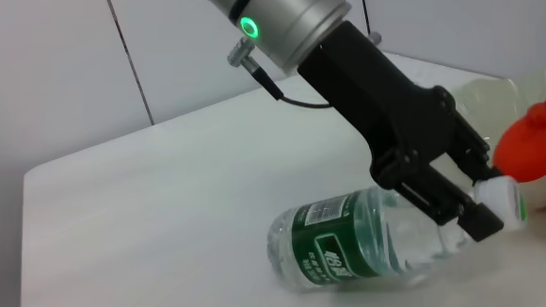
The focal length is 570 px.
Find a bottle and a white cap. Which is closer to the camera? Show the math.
Bottle: at (370, 233), depth ≈ 38.1 cm
White cap: at (497, 193), depth ≈ 33.6 cm
Depths: 33.6 < 38.1
Closer: white cap
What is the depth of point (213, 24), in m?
0.904
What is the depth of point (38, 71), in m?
0.821
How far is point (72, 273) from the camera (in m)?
0.538
